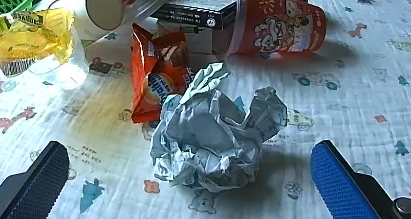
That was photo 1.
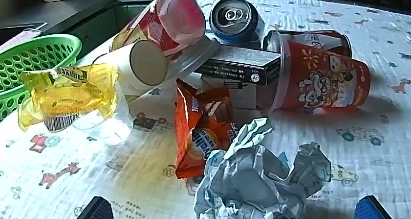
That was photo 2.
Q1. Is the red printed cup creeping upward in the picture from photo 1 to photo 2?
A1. No.

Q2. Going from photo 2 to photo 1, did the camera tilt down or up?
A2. Down.

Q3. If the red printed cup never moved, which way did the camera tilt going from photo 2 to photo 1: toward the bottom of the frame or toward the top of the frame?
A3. Toward the bottom of the frame.

